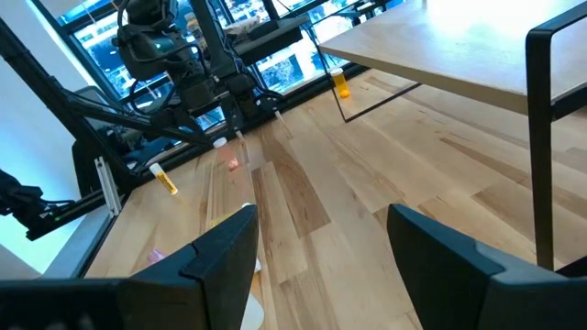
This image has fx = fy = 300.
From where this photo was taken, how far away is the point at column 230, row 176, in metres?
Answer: 0.546
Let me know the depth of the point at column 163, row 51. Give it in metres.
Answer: 0.466
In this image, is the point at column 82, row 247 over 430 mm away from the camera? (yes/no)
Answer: yes
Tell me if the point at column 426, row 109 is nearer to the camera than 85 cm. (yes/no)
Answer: yes
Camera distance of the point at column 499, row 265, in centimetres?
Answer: 6.2
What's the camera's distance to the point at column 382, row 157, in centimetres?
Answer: 40.7
